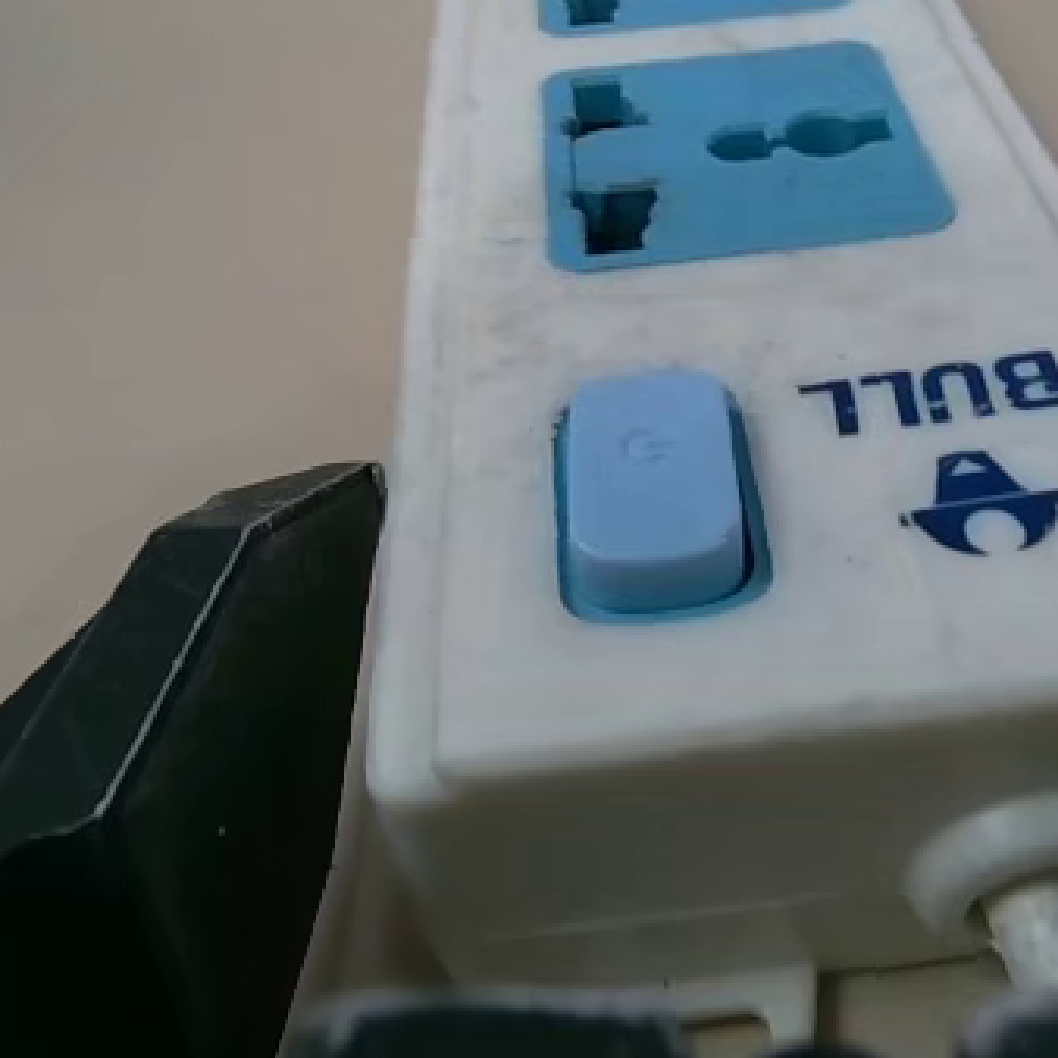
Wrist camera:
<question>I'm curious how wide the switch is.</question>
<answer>Around 1.1 cm</answer>
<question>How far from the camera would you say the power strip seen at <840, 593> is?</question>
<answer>Around 7.3 cm</answer>
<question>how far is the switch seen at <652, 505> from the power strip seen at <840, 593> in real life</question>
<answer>Around 1.2 cm</answer>
